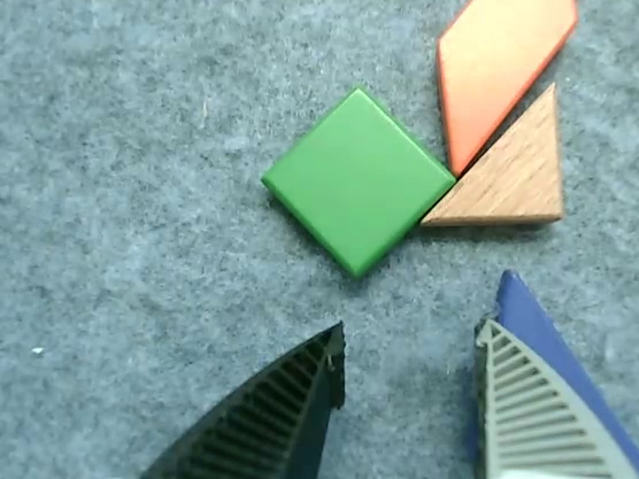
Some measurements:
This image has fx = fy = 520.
Prompt: If the green square were spun around to face directly away from the tan triangle @ (512, 185), which side of the picture would it be facing, left or right?
Response: left

Prompt: If the image were mirrored left-to-right, which side would the green square be on relative to the orange parallelogram, right or left?
Response: right

Prompt: With y growing downward, would a filter keeping objects whose y is smaller than the y of the orange parallelogram keep the dark blue triangle @ (522, 315)?
Response: no

Prompt: Which half of the photo would you search to find the dark blue triangle @ (522, 315), right or left?
Response: right

